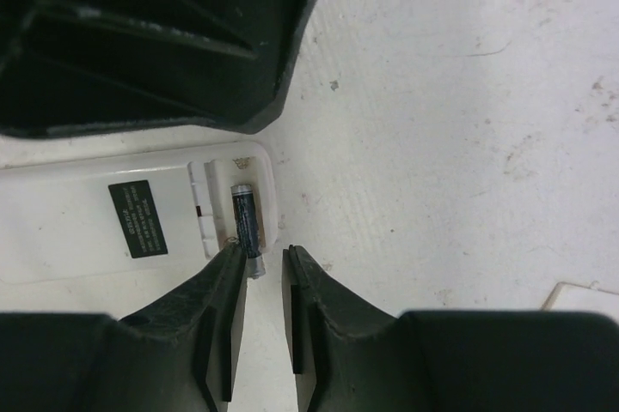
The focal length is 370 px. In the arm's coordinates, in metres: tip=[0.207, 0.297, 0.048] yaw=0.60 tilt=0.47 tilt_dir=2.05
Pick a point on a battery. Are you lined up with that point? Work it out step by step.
Battery: pixel (242, 190)
Going straight down, the gripper lands at: (260, 224)
Error right in the image ~ -0.007 m
Error up in the image ~ 0.016 m
Image right, in the arm's axes = (cos(yaw), sin(yaw)) = (cos(0.60), sin(0.60)) = (0.825, 0.565)
Image up, in the arm's axes = (-sin(yaw), cos(yaw)) = (-0.565, 0.825)
Move = error right * image right + error up * image up = -0.007 * (0.825, 0.565) + 0.016 * (-0.565, 0.825) = (-0.015, 0.009) m
Goal = tip + move = (0.207, 0.297) + (-0.015, 0.009) = (0.192, 0.306) m
Distance to move = sqrt((-0.015)**2 + 0.009**2) = 0.017 m
Lined up (within 0.02 m)? 0.017 < 0.02, so yes
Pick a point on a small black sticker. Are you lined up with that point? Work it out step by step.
Small black sticker: pixel (132, 199)
Going straight down, the gripper lands at: (260, 224)
Error right in the image ~ -0.054 m
Error up in the image ~ 0.015 m
Image right, in the arm's axes = (cos(yaw), sin(yaw)) = (cos(0.60), sin(0.60)) = (0.825, 0.565)
Image up, in the arm's axes = (-sin(yaw), cos(yaw)) = (-0.565, 0.825)
Move = error right * image right + error up * image up = -0.054 * (0.825, 0.565) + 0.015 * (-0.565, 0.825) = (-0.053, -0.018) m
Goal = tip + move = (0.207, 0.297) + (-0.053, -0.018) = (0.154, 0.279) m
Distance to move = sqrt((-0.053)**2 + (-0.018)**2) = 0.056 m
Lined up (within 0.02 m)? 0.056 >= 0.02, so no
